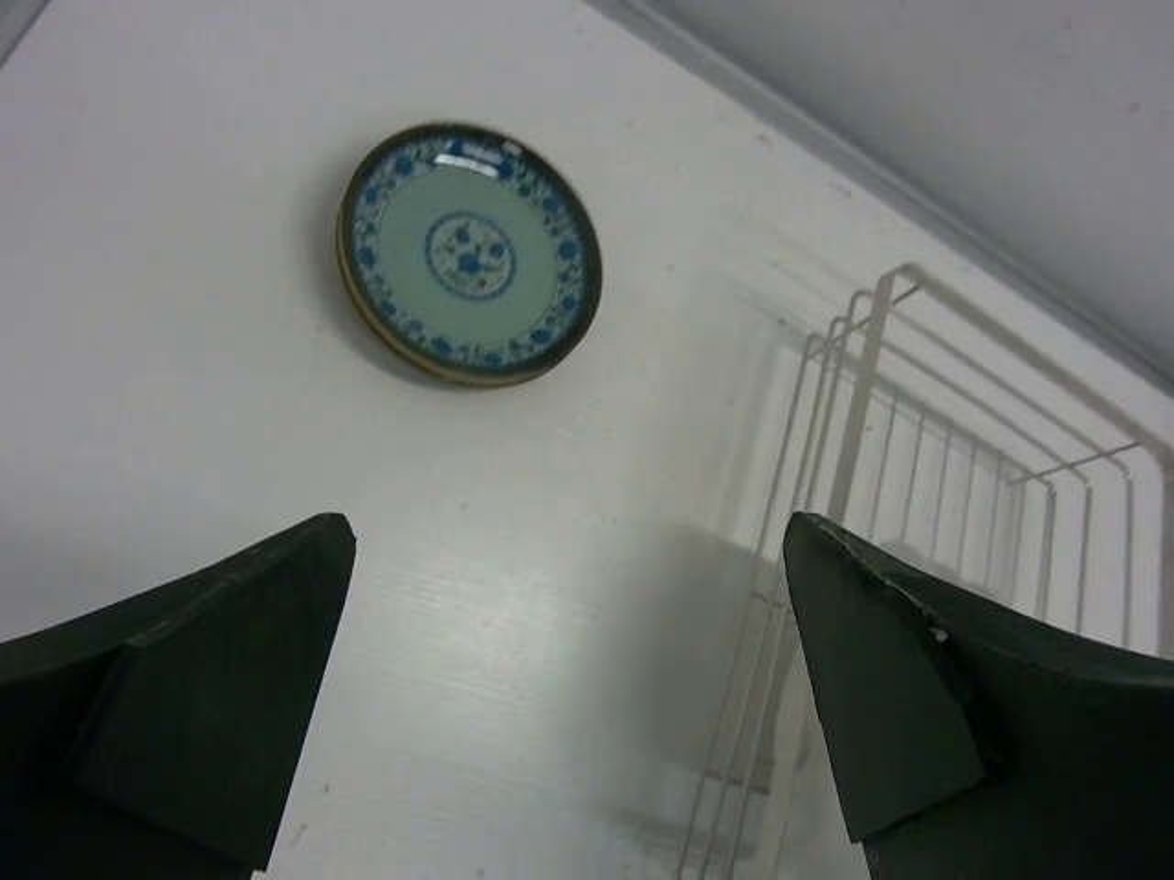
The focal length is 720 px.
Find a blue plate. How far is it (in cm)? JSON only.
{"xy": [466, 242], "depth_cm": 39.8}
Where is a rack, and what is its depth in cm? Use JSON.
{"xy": [940, 435], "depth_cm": 56.5}
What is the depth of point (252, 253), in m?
0.37
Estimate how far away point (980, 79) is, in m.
0.54
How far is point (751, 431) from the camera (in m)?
0.48
